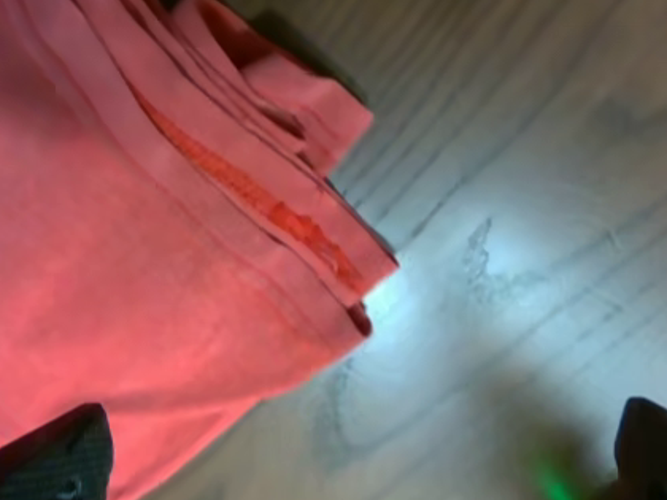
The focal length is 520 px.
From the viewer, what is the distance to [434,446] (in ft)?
0.751

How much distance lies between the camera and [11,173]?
0.516 feet

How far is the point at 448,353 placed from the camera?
20.7 cm

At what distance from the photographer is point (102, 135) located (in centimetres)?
15.3

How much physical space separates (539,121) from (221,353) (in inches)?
5.46

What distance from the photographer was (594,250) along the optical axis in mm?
194

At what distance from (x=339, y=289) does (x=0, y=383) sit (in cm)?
12.4

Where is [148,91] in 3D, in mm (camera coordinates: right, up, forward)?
(-48, 41, 137)

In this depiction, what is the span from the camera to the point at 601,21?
15.8 centimetres

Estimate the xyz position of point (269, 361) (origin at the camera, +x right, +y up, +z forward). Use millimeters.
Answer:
(-24, -42, 195)

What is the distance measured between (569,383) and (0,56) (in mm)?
239

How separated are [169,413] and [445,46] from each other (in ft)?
0.542

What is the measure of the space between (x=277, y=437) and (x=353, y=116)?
136 mm

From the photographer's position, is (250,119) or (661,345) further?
(661,345)

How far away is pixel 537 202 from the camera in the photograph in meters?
0.182

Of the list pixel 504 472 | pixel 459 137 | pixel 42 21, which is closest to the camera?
pixel 42 21

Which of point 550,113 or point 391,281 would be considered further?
point 391,281

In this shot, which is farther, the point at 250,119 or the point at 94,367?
the point at 94,367

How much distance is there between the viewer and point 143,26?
0.133m

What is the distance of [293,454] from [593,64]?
0.619 ft

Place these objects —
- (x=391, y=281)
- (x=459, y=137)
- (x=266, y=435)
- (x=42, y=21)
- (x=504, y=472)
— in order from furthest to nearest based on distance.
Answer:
(x=504, y=472), (x=266, y=435), (x=391, y=281), (x=459, y=137), (x=42, y=21)

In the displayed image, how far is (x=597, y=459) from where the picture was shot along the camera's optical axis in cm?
24.8

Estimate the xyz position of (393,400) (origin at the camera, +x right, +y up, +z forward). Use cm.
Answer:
(2.5, -6.3, 21.4)
